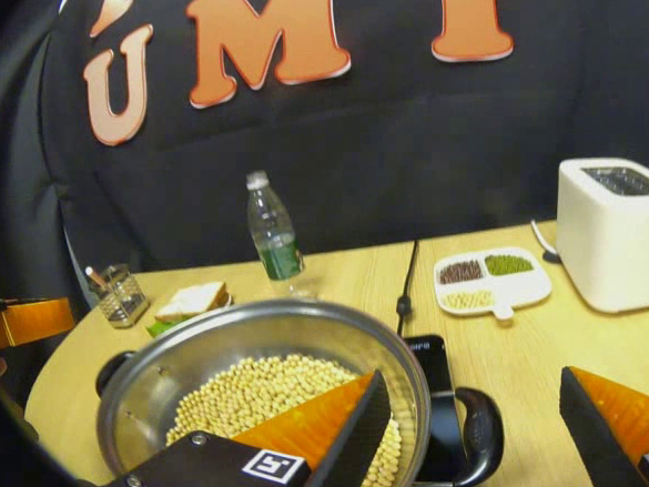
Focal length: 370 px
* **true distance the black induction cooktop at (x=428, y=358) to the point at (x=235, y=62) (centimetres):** 68.2
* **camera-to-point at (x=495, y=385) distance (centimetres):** 29.0
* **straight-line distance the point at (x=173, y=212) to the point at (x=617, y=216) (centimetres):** 88.8
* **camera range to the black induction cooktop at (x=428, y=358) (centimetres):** 30.3
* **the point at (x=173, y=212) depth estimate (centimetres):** 83.8
